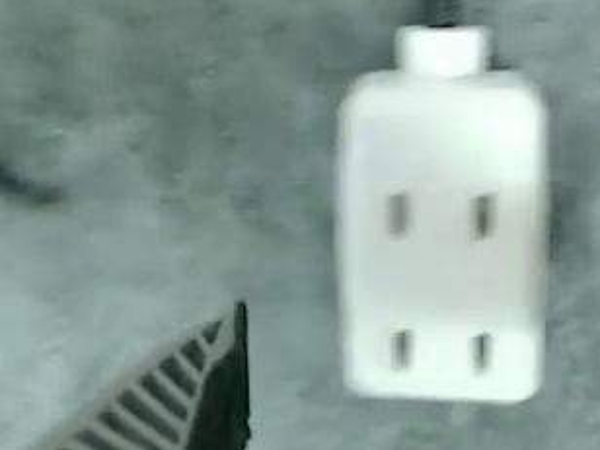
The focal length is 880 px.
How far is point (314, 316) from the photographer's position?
16.0 cm

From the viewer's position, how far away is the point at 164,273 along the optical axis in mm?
161

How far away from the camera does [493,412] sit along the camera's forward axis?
0.164 meters

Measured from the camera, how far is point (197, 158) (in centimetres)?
15.1

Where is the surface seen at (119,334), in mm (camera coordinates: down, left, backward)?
(20, 34, -167)

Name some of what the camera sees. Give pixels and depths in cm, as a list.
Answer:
- white outlet socket block (441, 238): 14.4 cm

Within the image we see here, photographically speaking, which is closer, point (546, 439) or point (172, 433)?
point (172, 433)

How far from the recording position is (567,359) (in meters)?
0.159

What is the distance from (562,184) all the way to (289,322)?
0.177ft

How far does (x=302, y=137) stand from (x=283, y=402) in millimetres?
51

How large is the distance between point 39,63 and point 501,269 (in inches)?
3.30

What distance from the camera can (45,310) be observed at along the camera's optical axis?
166 mm

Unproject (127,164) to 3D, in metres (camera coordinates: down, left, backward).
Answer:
(-0.010, 0.030, -0.153)

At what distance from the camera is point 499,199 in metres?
0.140

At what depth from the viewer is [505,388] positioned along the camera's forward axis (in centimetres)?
15.3

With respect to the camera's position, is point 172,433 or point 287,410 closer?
point 172,433

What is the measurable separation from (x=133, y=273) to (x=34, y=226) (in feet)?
0.064
